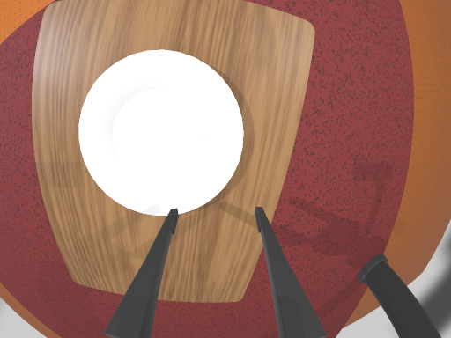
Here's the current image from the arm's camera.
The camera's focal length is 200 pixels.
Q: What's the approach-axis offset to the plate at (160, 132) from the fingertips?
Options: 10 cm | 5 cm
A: 5 cm
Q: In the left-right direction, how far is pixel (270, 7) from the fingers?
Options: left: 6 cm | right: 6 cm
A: right: 6 cm
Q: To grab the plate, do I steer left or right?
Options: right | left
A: left
